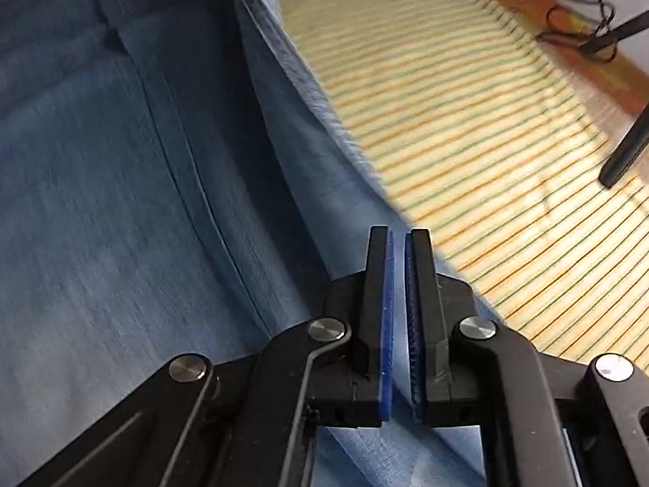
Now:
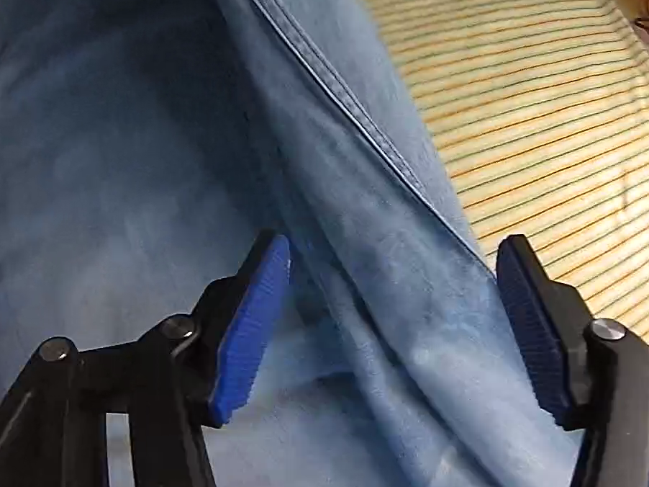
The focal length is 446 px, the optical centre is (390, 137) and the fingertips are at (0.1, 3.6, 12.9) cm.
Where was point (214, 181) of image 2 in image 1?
[144, 238]
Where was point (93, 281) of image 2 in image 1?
[44, 348]
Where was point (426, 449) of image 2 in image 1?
[394, 466]
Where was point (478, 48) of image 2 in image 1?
[384, 83]
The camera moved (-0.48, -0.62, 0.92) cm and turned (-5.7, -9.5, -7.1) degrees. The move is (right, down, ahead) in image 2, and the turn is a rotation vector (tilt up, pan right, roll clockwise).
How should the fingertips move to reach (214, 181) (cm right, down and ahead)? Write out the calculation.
In image 1: (144, 238)
Lens distortion: too large to triangulate
Depth: about 22.2 cm
Right of the camera: about -9.3 cm
Down from the camera: about 2.3 cm
From the fingertips = (right, down, depth) - fingertips = (-9.3, 2.3, 22.2) - (0.1, 3.6, 12.9) = (-9.4, -1.3, 9.3) cm
Between the fingers? no
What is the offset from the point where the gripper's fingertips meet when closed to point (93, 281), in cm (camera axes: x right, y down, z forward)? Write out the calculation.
In image 1: (44, 348)
Lens distortion: too large to triangulate
Depth: about 18.7 cm
Right of the camera: about -15.5 cm
Down from the camera: about 7.5 cm
From the fingertips = (right, down, depth) - fingertips = (-15.5, 7.5, 18.7) - (0.1, 3.6, 12.9) = (-15.6, 3.9, 5.8) cm
Between the fingers? no
